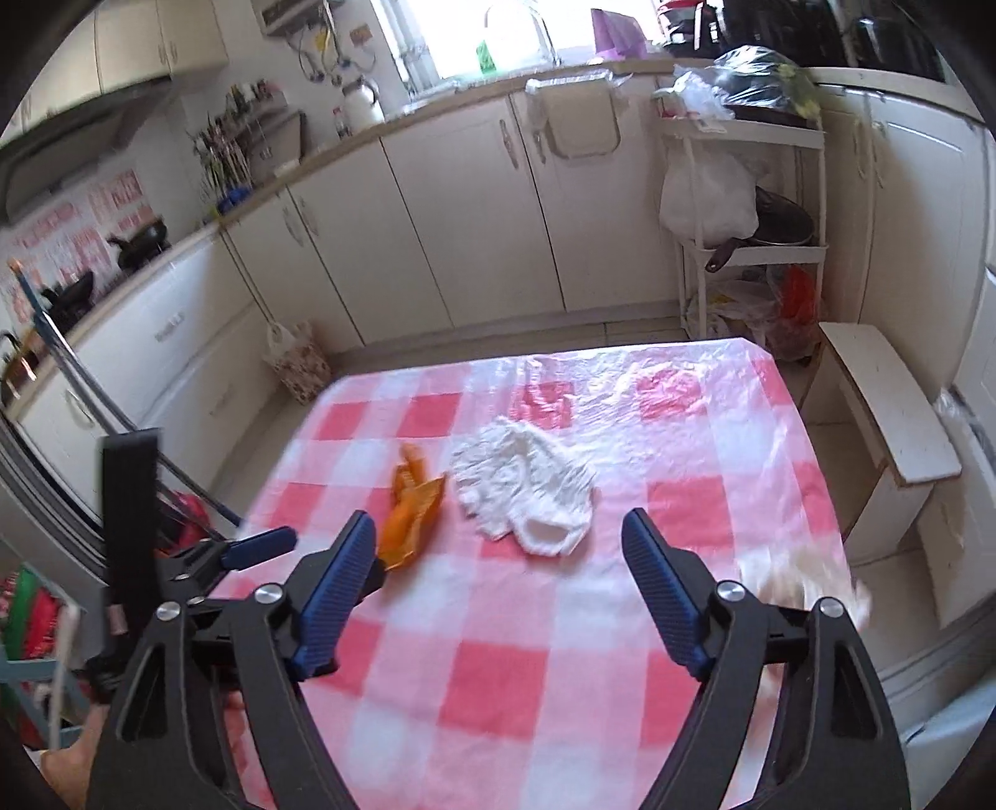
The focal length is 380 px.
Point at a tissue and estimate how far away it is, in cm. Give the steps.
Position in the image: (523, 493)
Endpoints: (489, 538), (553, 438)
Apparent size = sqrt((553 - 489)^2 + (538 - 438)^2) = 119 px
True size: about 8.6 cm
Depth = focal length * true size / apparent size = 380 * 8.6 / 119 = 27.5 cm
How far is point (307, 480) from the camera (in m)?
0.347
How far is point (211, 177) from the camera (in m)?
1.186
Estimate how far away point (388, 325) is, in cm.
129.3
